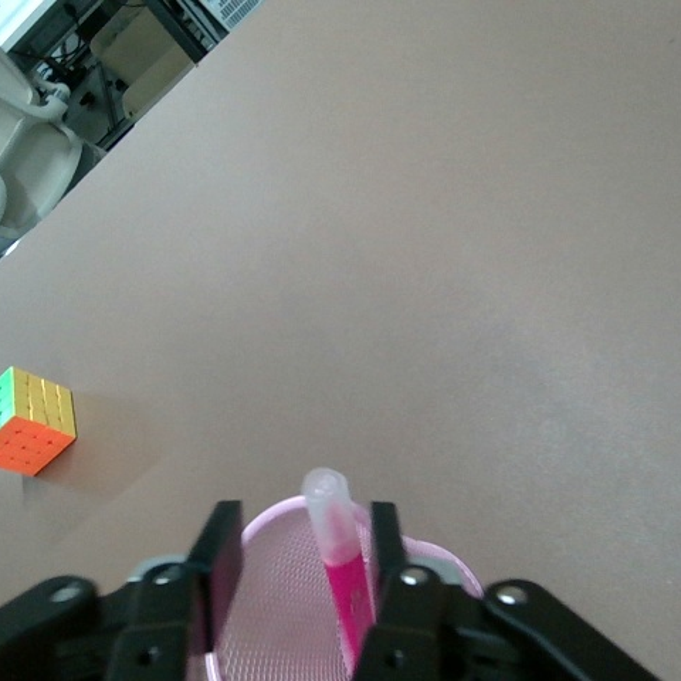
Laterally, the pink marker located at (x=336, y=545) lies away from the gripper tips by 1 centimetre to the right.
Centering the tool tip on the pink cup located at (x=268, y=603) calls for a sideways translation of 2 centimetres to the left.
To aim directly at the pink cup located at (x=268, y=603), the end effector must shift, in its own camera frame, down.
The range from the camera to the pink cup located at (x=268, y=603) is 23 centimetres.
